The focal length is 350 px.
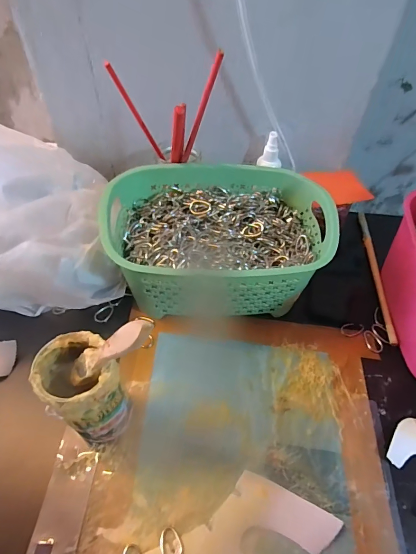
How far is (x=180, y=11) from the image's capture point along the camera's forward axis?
18.43 inches

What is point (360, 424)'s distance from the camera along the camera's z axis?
38.1 cm

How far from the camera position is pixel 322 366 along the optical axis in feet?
1.404

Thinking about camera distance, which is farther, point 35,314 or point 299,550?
point 35,314

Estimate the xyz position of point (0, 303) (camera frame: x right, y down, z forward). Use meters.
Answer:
(-0.253, 0.036, 0.439)

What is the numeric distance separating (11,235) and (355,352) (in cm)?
44.6

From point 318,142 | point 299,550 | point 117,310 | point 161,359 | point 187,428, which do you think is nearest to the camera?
point 299,550

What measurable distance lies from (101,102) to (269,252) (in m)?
0.332

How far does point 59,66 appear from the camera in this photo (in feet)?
1.681

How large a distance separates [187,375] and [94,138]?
40.3 cm

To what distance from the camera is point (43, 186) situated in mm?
484

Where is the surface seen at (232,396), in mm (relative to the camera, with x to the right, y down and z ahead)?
(29, 142, 398)

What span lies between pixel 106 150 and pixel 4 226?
25.0 cm

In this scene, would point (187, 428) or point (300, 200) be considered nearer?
point (187, 428)

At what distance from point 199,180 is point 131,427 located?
342mm

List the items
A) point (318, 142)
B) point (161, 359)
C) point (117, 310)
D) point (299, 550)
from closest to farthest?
point (299, 550)
point (161, 359)
point (117, 310)
point (318, 142)

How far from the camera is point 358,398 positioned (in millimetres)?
403

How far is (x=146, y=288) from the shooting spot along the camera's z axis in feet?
1.365

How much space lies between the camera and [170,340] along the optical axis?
452mm

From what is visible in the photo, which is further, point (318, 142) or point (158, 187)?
point (318, 142)

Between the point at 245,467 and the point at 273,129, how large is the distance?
460mm

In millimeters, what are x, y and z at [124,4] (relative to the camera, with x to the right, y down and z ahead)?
(-98, -322, 468)

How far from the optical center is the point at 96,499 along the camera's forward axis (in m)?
0.328
